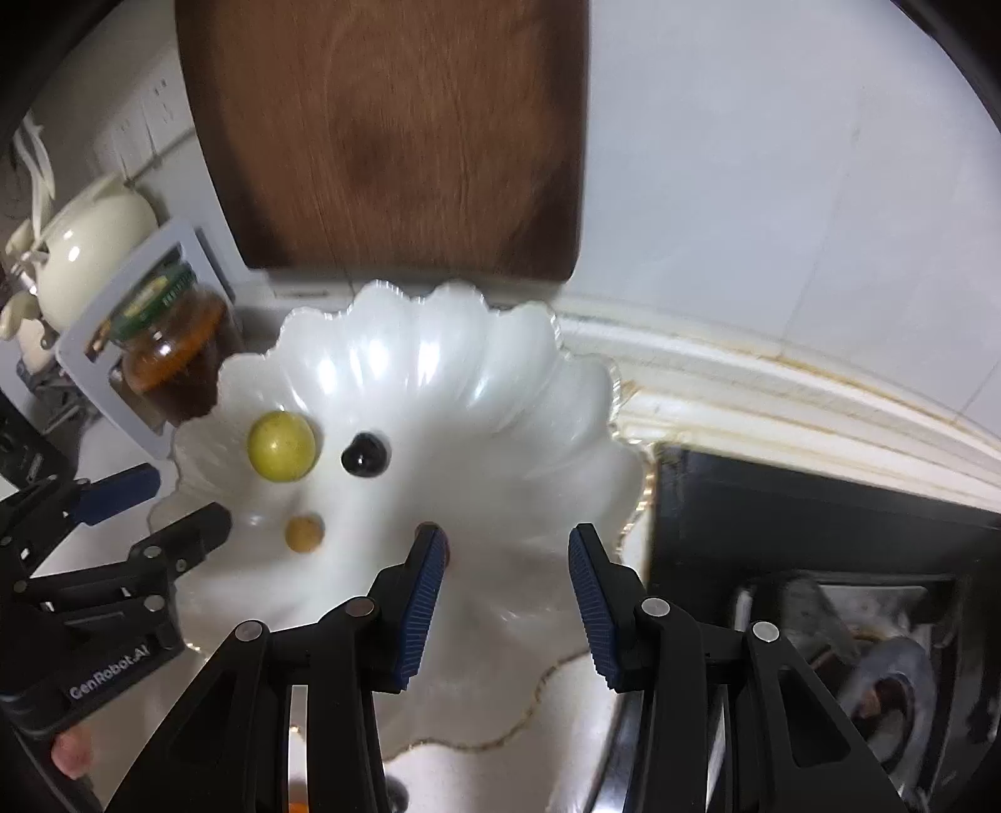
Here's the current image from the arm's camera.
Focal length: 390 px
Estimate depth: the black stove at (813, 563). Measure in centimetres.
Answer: Approximately 18.2 cm
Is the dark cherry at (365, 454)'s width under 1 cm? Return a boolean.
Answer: False
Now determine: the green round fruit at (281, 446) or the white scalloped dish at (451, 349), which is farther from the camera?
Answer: The white scalloped dish
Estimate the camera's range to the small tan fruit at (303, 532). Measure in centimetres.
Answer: Approximately 20.7 cm
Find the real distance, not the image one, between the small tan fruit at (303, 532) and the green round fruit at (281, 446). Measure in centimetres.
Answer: Approximately 5.5 cm
